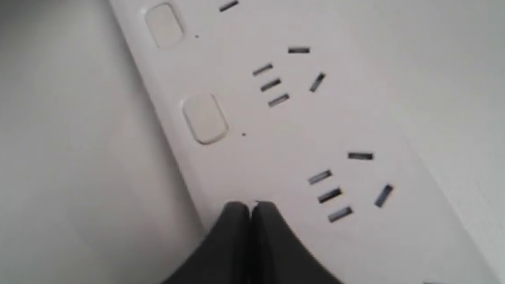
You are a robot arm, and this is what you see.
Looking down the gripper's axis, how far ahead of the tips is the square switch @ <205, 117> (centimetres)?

Roughly 4.5cm ahead of the tips.

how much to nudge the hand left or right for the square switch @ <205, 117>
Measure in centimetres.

That's 1.5cm to the left.

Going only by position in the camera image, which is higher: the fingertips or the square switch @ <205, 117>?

The square switch @ <205, 117> is higher in the camera image.

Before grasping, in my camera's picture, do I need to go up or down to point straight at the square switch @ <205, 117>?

Go up.

